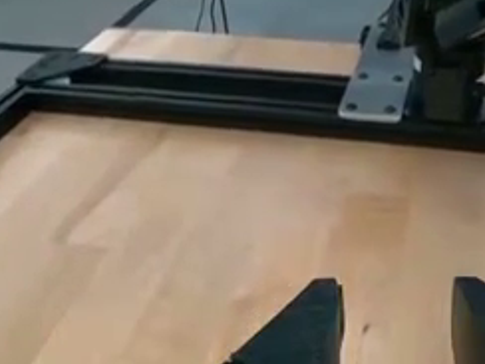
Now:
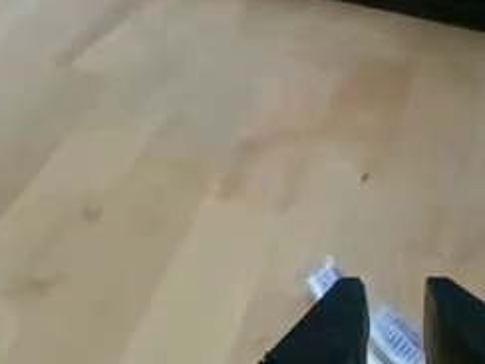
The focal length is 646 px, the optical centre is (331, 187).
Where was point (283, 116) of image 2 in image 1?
[279, 269]
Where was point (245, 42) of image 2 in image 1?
[238, 194]
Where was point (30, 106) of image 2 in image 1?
[27, 288]
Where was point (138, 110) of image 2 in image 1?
[133, 280]
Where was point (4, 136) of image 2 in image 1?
[0, 324]
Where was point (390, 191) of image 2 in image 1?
[394, 342]
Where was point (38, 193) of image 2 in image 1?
out of view
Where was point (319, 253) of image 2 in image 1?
out of view
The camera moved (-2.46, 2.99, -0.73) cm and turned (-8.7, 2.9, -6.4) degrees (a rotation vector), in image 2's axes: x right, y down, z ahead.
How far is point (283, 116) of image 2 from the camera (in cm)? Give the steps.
Match in image 1: (279, 269)
Lens distortion: small
Without the rotation = (279, 269) rotated by (8.7, -2.9, 6.4) degrees = (243, 163)
Shift in y = 163 - 116 = 47 px
Pixels from centre = 163 - 187 = -24 px
Depth = (focal length * move down - pixels from centre * move ahead) / shift = (646 * 2.99 - (-24) * (-0.73)) / 47 = (1931.54 - 17.52) / 47 = 1914.02 / 47 = 40.7 cm
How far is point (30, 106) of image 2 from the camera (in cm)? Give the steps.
Match in image 1: (27, 288)
Lens distortion: small
Without the rotation = (27, 288) rotated by (8.7, -2.9, 6.4) degrees = (-15, 154)
Shift in y = 154 - 106 = 48 px
Pixels from centre = 154 - 187 = -33 px
Depth = (focal length * move down - pixels from centre * move ahead) / shift = (646 * 2.99 - (-33) * (-0.73)) / 48 = (1931.54 - 24.09) / 48 = 1907.45 / 48 = 39.7 cm
